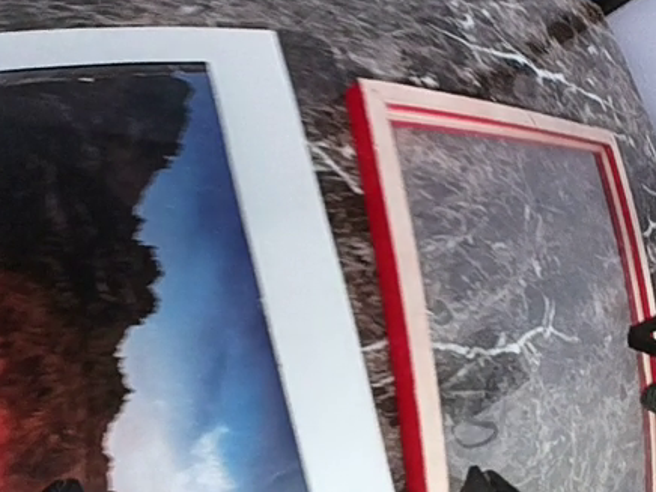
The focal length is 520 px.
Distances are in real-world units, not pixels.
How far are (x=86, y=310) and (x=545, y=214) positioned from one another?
1.164 feet

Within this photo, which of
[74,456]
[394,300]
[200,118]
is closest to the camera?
[74,456]

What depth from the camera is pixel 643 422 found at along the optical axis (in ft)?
1.431

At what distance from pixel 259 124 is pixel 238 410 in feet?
0.507

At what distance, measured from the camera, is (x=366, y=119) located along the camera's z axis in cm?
30.5

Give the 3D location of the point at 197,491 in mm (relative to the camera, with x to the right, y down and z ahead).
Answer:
(-58, 115, 216)

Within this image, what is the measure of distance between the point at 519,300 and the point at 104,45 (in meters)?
0.323

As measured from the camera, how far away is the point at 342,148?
12.27 inches

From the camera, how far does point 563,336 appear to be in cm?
38.5

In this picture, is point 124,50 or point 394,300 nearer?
point 124,50

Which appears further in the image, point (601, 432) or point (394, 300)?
point (601, 432)

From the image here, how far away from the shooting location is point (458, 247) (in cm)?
34.2

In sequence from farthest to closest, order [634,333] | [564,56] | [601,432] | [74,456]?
1. [564,56]
2. [601,432]
3. [634,333]
4. [74,456]

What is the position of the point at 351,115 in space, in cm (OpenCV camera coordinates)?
(1.5, -8.2, 31.8)

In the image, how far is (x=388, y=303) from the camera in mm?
293

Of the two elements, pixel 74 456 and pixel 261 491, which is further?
pixel 261 491

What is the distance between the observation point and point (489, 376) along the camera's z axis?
332 mm

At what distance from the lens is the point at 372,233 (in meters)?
0.306

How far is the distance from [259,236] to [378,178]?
8.0 cm

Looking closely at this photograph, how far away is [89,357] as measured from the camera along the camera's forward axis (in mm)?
206

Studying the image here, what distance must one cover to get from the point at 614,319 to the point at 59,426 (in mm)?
457

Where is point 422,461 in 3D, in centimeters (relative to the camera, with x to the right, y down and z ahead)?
(5.5, 11.9, 26.9)

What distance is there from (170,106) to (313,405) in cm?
17.2
